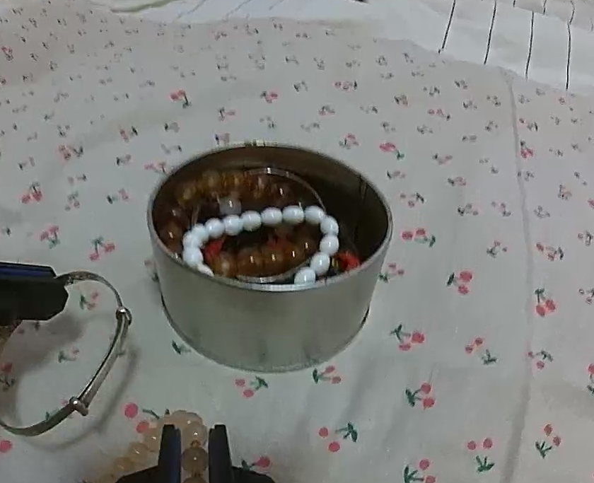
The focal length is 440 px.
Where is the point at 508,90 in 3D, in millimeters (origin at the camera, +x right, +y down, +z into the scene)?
(200, -146, 354)

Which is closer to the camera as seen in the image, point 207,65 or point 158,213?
point 158,213

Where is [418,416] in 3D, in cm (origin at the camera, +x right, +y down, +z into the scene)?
(4.8, 6.2, 14.9)

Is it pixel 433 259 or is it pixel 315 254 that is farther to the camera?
pixel 433 259

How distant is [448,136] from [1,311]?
0.297m

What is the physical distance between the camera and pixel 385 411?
0.151 m

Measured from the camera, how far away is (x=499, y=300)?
18.9 centimetres

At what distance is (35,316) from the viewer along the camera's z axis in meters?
0.142

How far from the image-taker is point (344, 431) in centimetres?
14.6

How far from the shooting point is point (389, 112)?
326 mm

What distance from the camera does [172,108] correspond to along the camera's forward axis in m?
0.307

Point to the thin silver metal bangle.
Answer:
(59, 356)

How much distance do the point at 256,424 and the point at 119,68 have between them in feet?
1.206

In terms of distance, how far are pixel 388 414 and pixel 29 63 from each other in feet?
1.636

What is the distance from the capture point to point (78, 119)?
11.99 inches

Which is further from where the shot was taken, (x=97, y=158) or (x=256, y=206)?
(x=97, y=158)

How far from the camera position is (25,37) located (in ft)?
1.334

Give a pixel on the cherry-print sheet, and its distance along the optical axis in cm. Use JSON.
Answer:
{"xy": [511, 426], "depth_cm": 14.3}

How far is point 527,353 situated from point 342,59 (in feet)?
1.050
